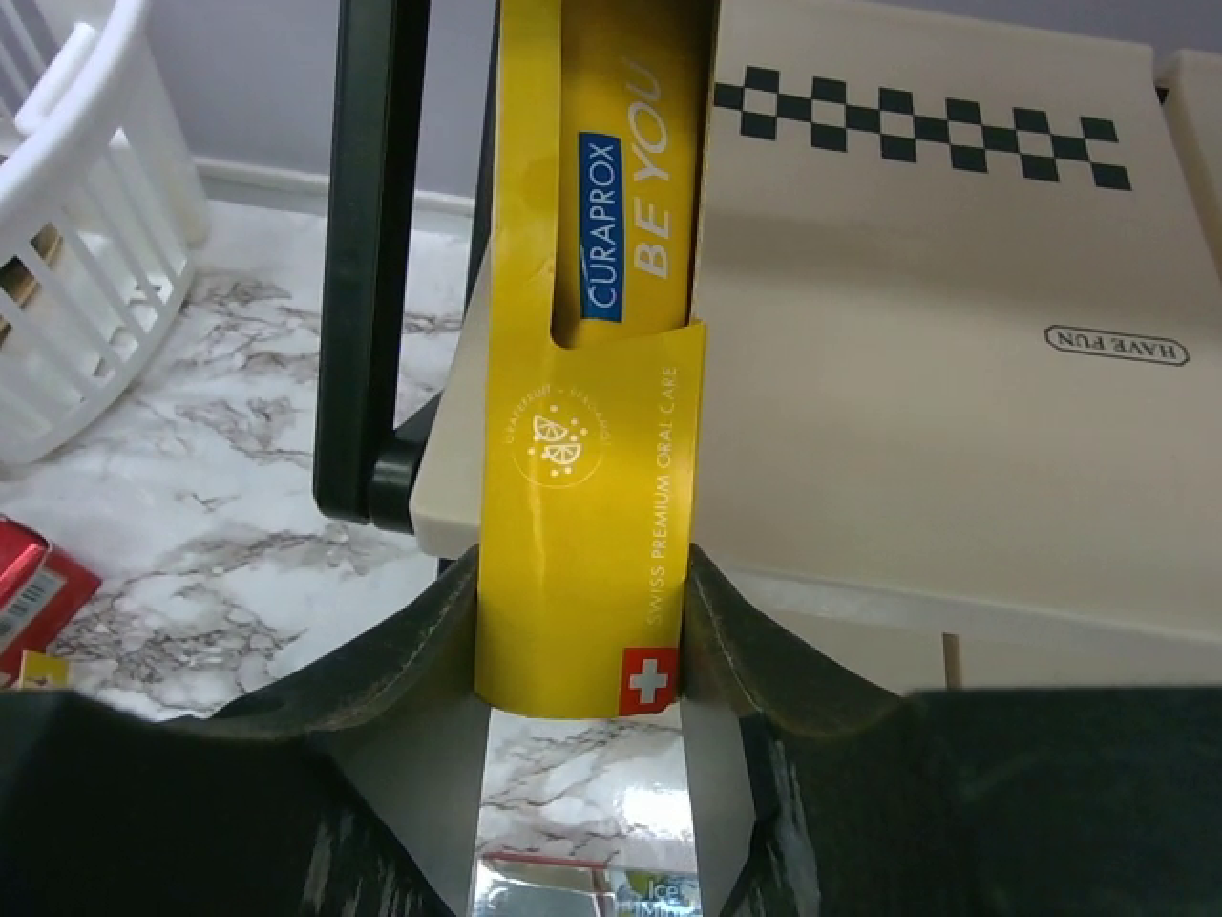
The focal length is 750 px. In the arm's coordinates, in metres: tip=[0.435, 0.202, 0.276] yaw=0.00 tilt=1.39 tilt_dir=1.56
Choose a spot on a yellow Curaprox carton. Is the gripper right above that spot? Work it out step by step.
Yellow Curaprox carton: at (596, 400)
Where the gripper would land: (585, 561)
Offset right in the image ≈ 0.000 m
Offset up in the image ≈ 0.010 m
Image right, in the arm's axes = (cos(yaw), sin(yaw)) = (cos(0.00), sin(0.00)) = (1.000, 0.000)
Image up, in the arm's axes = (-sin(yaw), cos(yaw)) = (0.000, 1.000)
Move = offset right × image right + offset up × image up = 0.000 × (1.000, 0.000) + 0.010 × (0.000, 1.000) = (0.000, 0.010) m
Goal = tip + move = (0.435, 0.202) + (0.000, 0.010) = (0.435, 0.212) m
Distance to move = √(0.000² + 0.010²) = 0.010 m
Lined up (within 0.02 m)? 0.010 < 0.02, so yes
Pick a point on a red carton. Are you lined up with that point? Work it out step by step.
Red carton: at (44, 583)
Where the gripper would land: (585, 561)
Offset right in the image ≈ -0.254 m
Offset up in the image ≈ 0.072 m (measured parallel to the ground, though from here the point appears below the landing spot)
Image right, in the arm's axes = (cos(yaw), sin(yaw)) = (cos(0.00), sin(0.00)) = (1.000, 0.000)
Image up, in the arm's axes = (-sin(yaw), cos(yaw)) = (0.000, 1.000)
Move = offset right × image right + offset up × image up = -0.254 × (1.000, 0.000) + 0.072 × (0.000, 1.000) = (-0.254, 0.072) m
Goal = tip + move = (0.435, 0.202) + (-0.254, 0.072) = (0.181, 0.274) m
Distance to move = √((-0.254)² + 0.072²) = 0.264 m
Lined up (within 0.02 m)? 0.264 ≥ 0.02, so no
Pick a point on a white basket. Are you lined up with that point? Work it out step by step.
White basket: at (104, 209)
Where the gripper would land: (585, 561)
Offset right in the image ≈ -0.238 m
Offset up in the image ≈ 0.238 m
Image right, in the arm's axes = (cos(yaw), sin(yaw)) = (cos(0.00), sin(0.00)) = (1.000, 0.000)
Image up, in the arm's axes = (-sin(yaw), cos(yaw)) = (0.000, 1.000)
Move = offset right × image right + offset up × image up = -0.238 × (1.000, 0.000) + 0.238 × (0.000, 1.000) = (-0.238, 0.238) m
Goal = tip + move = (0.435, 0.202) + (-0.238, 0.238) = (0.197, 0.440) m
Distance to move = √((-0.238)² + 0.238²) = 0.337 m
Lined up (within 0.02 m)? 0.337 ≥ 0.02, so no
